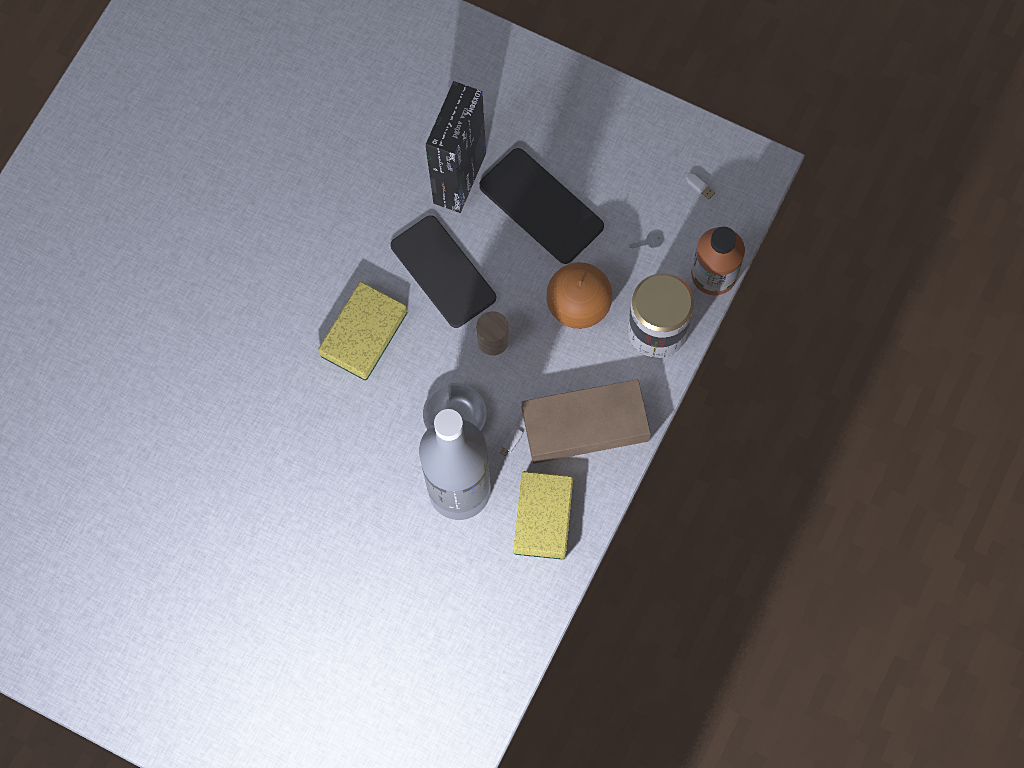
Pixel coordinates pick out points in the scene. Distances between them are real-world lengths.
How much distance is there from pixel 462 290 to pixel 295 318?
212 millimetres

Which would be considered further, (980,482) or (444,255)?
(980,482)

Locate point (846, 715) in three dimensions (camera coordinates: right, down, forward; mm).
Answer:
(543, 539, 2909)

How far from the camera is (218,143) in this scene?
2.315 metres

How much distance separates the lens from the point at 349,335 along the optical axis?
2.207 m

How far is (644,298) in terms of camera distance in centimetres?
213.0

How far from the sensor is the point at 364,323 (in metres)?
2.212

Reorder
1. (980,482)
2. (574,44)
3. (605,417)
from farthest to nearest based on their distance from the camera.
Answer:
(574,44)
(980,482)
(605,417)

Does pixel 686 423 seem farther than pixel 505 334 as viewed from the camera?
Yes

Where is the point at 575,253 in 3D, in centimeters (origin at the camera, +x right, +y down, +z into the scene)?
(8.0, -16.4, 225.7)

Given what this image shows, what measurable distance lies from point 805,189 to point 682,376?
41.92 inches

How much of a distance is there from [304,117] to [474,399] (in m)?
0.446

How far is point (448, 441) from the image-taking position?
6.259ft

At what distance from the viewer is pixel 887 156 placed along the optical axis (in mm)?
3195

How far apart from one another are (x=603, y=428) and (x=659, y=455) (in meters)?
0.895

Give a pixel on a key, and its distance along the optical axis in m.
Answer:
(649, 241), 2.266 m

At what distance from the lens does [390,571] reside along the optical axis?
84.63 inches

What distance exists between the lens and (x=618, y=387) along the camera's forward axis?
85.56 inches
